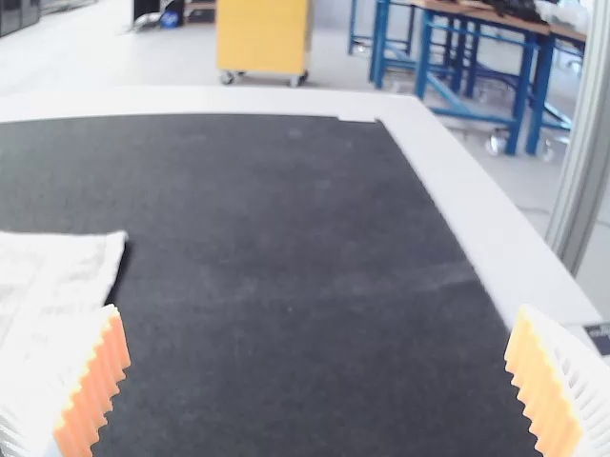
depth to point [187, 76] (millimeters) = 3653
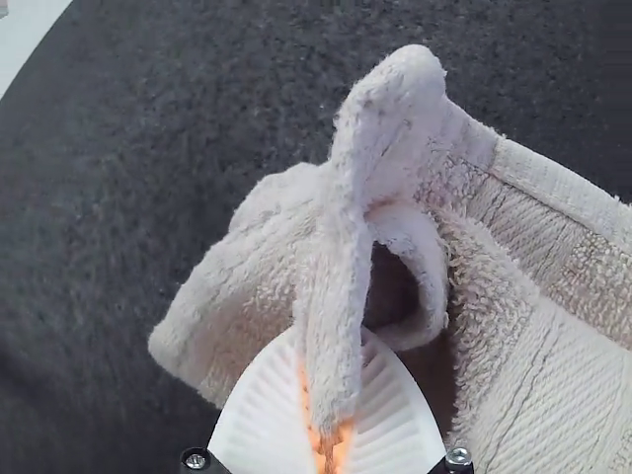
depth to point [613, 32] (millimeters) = 152
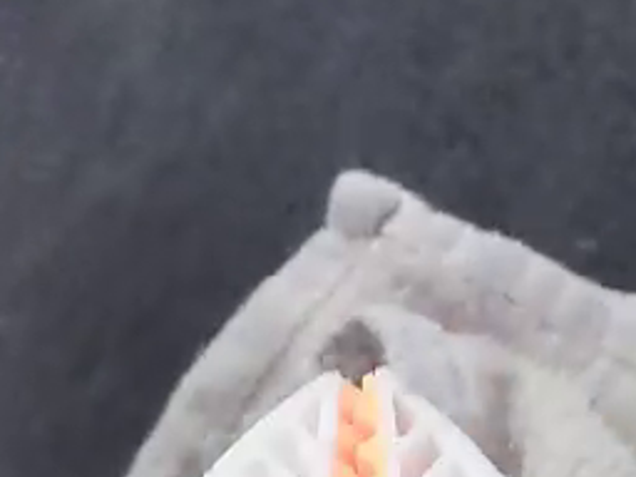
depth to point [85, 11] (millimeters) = 375
